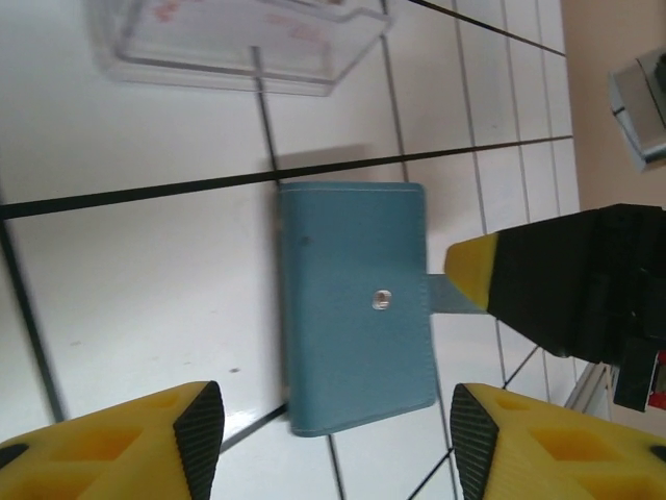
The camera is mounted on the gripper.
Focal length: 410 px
the small metal snap located at (382,300) depth: 183 millimeters
point (252,385) depth: 168 millimeters
point (165,40) vs point (535,450) depth delta: 79 millimeters
camera-to-point (482,349) distance: 319 millimeters
point (572,447) distance to camera: 70 millimeters
